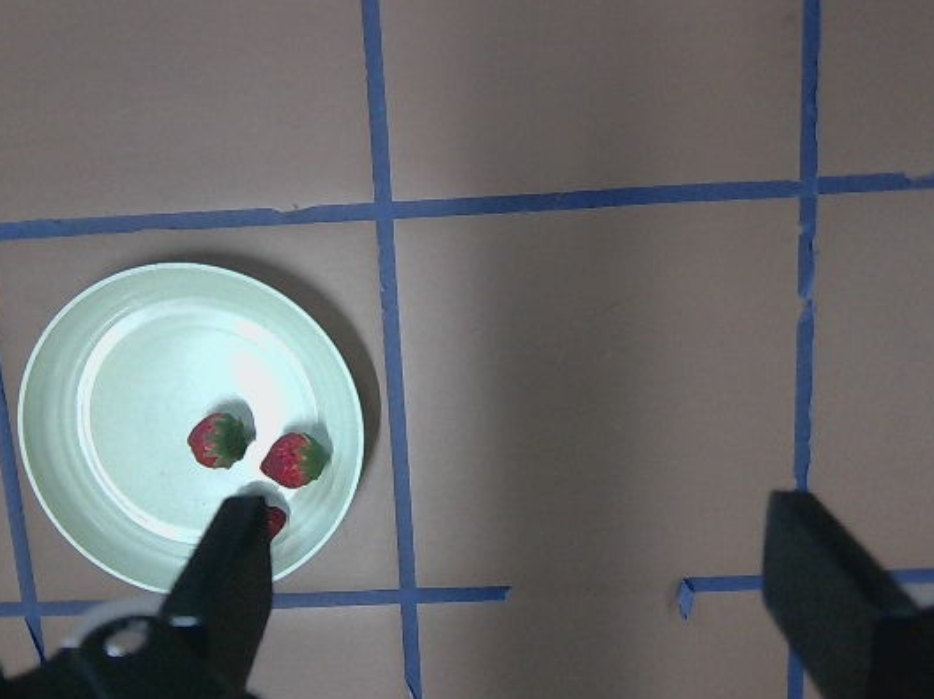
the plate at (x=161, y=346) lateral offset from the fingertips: left by 188 millimeters
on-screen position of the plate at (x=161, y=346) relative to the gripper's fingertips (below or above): above
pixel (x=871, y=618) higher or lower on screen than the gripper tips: lower
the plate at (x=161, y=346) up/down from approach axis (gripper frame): down by 45 millimeters
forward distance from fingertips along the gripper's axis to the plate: 311 millimeters
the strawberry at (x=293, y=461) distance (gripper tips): 323 millimeters
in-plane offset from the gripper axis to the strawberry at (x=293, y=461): left by 108 millimeters, then down by 104 millimeters
